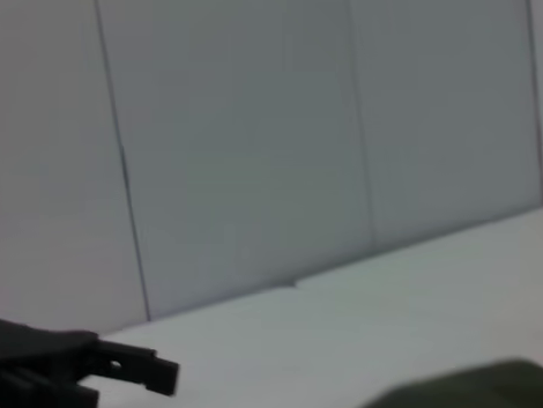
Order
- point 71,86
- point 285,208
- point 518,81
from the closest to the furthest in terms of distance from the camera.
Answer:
point 71,86 < point 285,208 < point 518,81

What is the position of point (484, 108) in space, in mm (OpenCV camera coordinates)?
(368, -166, 1211)

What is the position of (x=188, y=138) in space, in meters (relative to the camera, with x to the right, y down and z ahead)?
(-0.108, -0.086, 0.918)

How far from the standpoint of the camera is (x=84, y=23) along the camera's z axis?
0.840 m

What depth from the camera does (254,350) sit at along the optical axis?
71.3 centimetres

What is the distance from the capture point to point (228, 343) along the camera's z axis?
0.749m

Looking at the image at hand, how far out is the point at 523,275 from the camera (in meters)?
0.850

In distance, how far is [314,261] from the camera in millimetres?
1043

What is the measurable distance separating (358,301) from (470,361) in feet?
0.859

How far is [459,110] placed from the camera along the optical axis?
46.52 inches

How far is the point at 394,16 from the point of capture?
3.591 feet

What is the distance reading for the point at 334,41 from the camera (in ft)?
3.398

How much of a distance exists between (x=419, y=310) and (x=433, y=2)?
582 millimetres

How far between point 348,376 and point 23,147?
0.460 metres

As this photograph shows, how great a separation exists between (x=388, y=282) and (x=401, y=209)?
24.1 cm

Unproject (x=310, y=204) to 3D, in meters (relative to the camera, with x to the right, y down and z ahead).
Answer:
(0.057, 0.000, 1.031)

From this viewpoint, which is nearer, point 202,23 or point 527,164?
point 202,23

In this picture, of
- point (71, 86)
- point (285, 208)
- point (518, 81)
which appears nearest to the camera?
point (71, 86)

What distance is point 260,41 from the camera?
968mm

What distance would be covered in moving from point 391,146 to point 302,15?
0.834ft

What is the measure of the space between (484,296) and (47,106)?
0.546 meters

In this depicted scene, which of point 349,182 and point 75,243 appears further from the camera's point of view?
point 349,182
